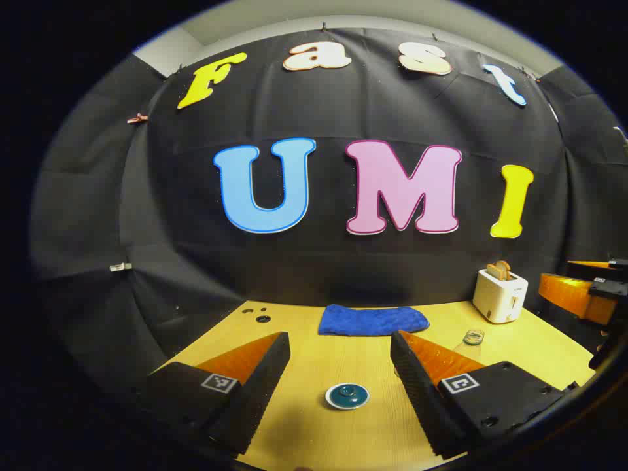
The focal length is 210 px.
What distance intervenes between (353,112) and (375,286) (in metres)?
0.641

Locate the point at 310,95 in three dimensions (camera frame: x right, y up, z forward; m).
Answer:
(-0.026, 0.506, 0.519)

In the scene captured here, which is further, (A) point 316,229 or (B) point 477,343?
(A) point 316,229

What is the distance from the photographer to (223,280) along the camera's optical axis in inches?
29.99

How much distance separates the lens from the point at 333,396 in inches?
10.97

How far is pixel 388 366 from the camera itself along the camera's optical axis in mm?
390

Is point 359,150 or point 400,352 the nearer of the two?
point 400,352

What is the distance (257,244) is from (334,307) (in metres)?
0.368

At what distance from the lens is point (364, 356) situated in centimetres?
44.5

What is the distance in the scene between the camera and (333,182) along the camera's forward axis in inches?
23.09

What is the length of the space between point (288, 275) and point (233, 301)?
0.315 m

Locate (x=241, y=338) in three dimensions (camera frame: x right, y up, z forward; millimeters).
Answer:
(-233, -358, 545)

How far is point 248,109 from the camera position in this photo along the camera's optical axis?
1.823 feet

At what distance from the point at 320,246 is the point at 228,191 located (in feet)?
1.185

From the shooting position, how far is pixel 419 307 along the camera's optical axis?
0.655 metres

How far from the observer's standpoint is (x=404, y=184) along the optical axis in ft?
1.799

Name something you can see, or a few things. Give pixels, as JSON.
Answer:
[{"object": "counter", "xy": [374, 432]}]

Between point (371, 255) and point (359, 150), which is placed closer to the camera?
point (359, 150)
